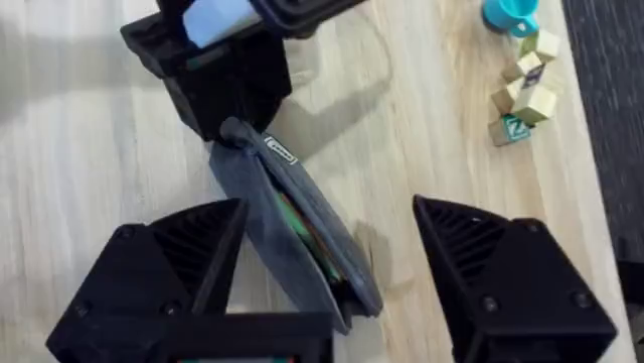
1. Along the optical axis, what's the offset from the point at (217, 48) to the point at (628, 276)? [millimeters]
The point at (628, 276) is 1071mm farther back.
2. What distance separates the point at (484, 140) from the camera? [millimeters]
450mm from the camera.
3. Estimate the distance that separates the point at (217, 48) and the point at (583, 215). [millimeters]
Roughly 474mm.
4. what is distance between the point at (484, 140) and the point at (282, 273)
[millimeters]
Just about 290mm.
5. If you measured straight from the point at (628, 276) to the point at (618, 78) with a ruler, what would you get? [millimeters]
My estimate is 826mm.
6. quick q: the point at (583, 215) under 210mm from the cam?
No
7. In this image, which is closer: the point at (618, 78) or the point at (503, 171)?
The point at (503, 171) is nearer.
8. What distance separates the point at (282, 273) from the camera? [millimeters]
347mm or so.
